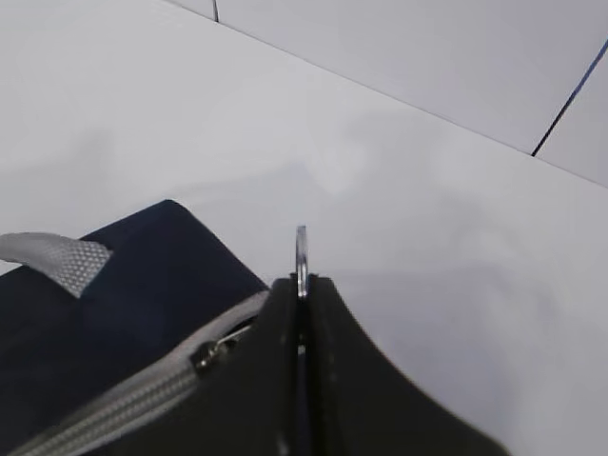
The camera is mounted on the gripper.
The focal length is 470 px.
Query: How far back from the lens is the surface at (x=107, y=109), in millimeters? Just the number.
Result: 498
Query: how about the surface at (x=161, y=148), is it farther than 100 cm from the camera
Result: No.
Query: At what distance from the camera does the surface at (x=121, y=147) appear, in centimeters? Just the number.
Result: 47.1
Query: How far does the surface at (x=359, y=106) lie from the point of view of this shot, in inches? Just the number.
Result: 19.9
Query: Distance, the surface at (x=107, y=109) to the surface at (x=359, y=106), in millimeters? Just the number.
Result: 271
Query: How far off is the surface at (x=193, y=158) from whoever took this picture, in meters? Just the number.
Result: 0.466
